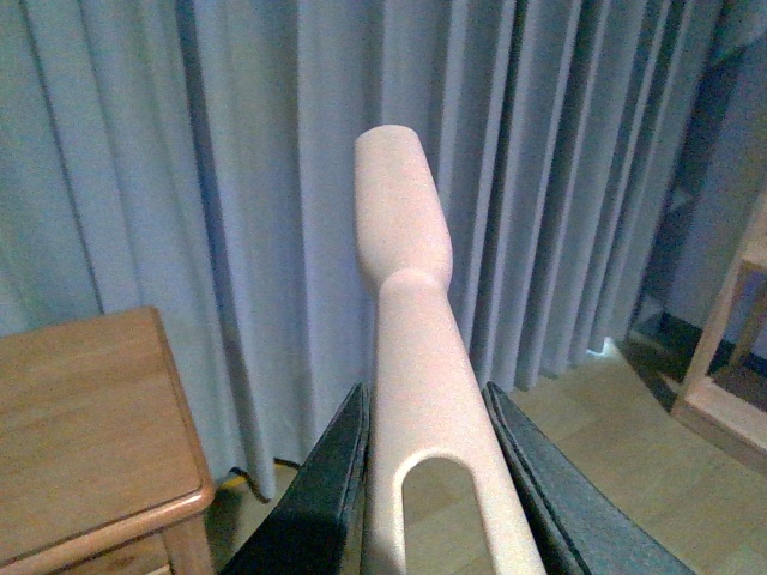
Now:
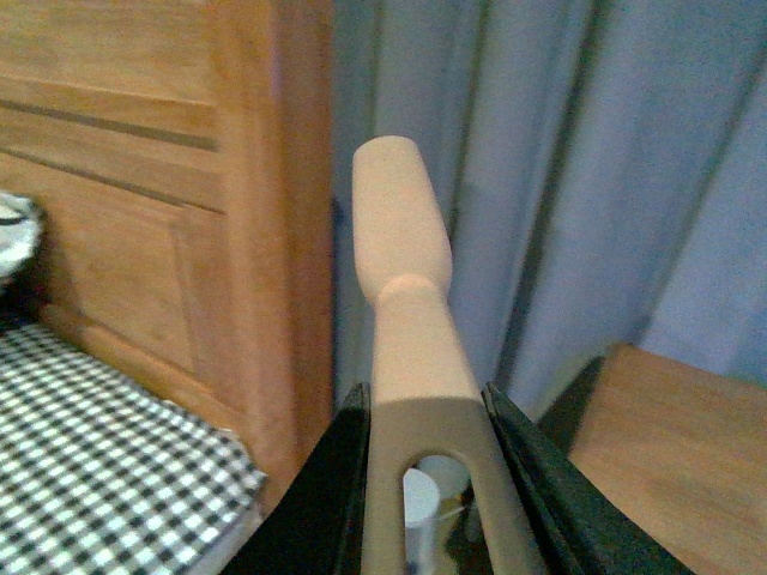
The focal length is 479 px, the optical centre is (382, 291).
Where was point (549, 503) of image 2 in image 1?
on the gripper
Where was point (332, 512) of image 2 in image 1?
on the gripper
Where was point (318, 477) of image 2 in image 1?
on the gripper
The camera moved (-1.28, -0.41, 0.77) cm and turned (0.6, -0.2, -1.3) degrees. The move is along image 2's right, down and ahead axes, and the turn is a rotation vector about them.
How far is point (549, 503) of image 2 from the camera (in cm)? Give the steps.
Same point in image 1: it moves with the camera, so can't triangulate
Depth ≈ 6.9 cm
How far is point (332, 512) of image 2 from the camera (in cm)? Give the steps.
Same point in image 1: it moves with the camera, so can't triangulate
Depth ≈ 6.7 cm
